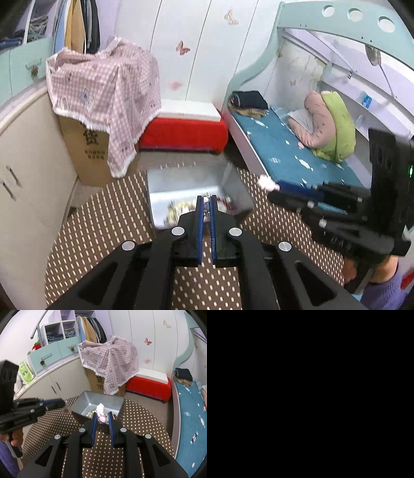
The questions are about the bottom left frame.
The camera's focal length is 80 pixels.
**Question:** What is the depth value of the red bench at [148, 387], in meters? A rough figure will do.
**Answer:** 1.06 m

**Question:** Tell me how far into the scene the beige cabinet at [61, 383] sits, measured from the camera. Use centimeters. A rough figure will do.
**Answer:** 84 cm

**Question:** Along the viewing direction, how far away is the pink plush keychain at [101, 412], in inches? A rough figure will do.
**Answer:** 5 in

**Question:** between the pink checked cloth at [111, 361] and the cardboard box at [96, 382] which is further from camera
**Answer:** the cardboard box

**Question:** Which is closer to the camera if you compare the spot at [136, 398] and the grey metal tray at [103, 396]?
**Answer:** the grey metal tray at [103, 396]

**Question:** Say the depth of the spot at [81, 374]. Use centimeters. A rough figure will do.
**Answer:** 106 cm

